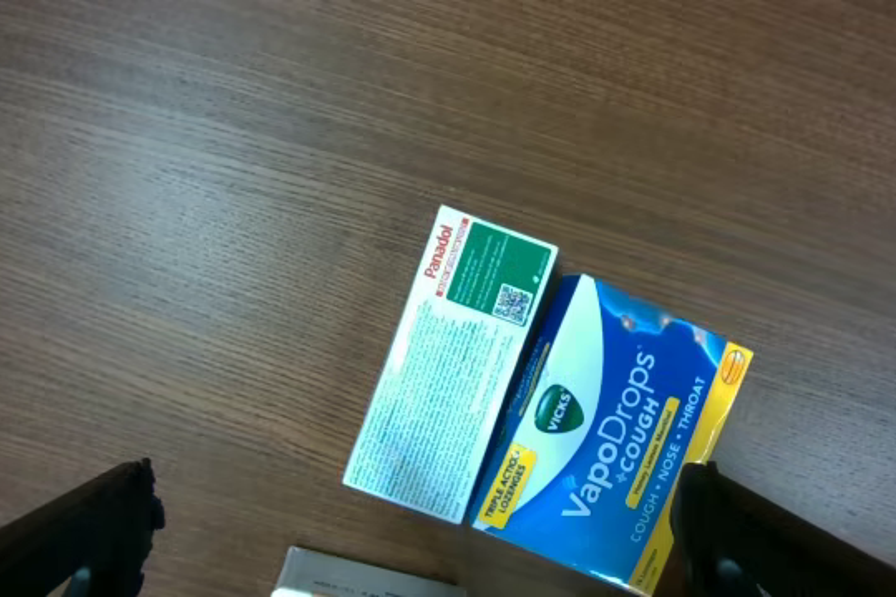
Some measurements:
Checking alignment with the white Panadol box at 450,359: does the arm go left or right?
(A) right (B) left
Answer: A
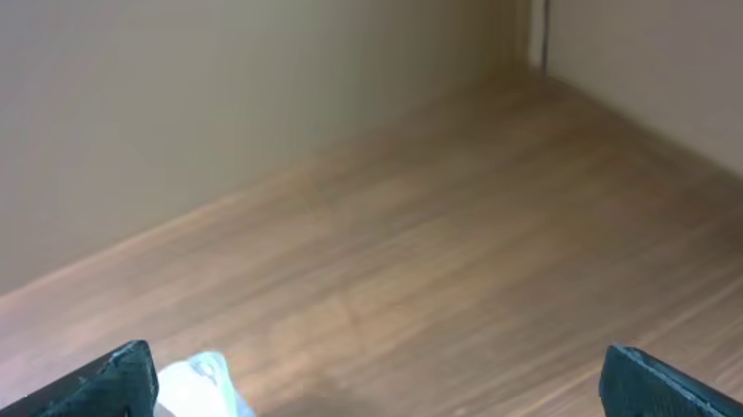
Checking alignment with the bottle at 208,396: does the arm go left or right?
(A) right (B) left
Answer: B
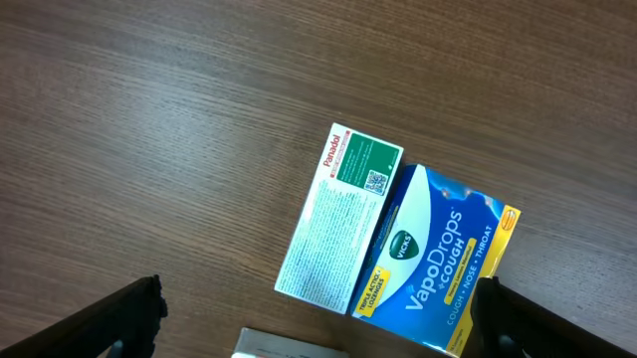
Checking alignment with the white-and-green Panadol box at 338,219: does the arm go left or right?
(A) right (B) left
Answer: A
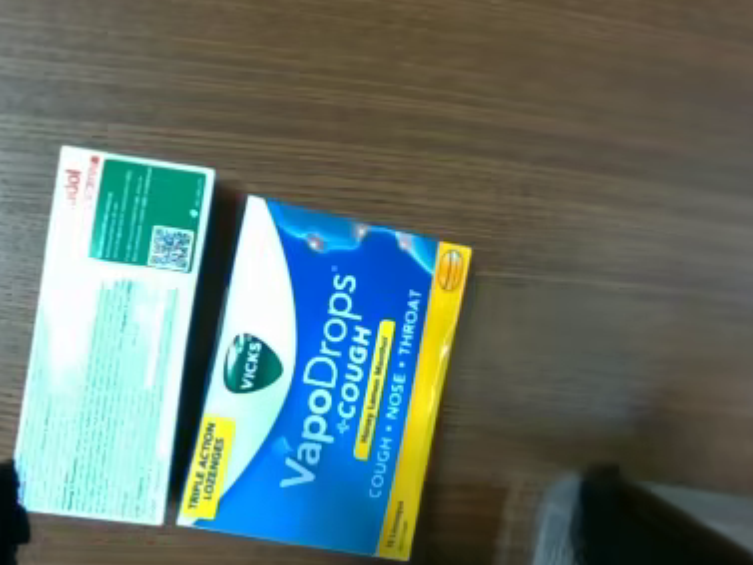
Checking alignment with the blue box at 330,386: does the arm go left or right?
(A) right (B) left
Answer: A
